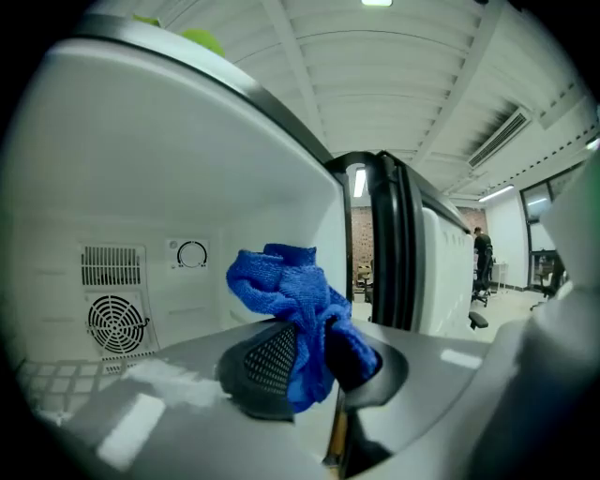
Prompt: Camera distance of the spot at pixel x=212, y=288? (in millimeters) Number only.
Response: 200

Prompt: I'd like the distance from the camera to the dial near x=191, y=255. (in millimeters) Number only.
Response: 183

Prompt: Going by depth from the camera, is the spot at pixel x=199, y=250 the nearer one relative to the spot at pixel x=422, y=194? (Y/N)
Response: N.

Prompt: how far is the dial near x=191, y=255 from the spot at pixel x=181, y=315 in real life
(in millimeters) Number only.
Response: 92

Prompt: From where this photo was taken, how far away is the spot at pixel x=311, y=232? (in millimeters) Number only.
Response: 121

Prompt: Which one is less deep in the scene, the spot at pixel x=402, y=177 or the spot at pixel x=181, y=315?
Response: spot at pixel x=402, y=177

Prompt: Tell me how far it is between the spot at pixel x=402, y=177 and the spot at pixel x=311, y=232. (in millimeters) Number only.
Response: 86

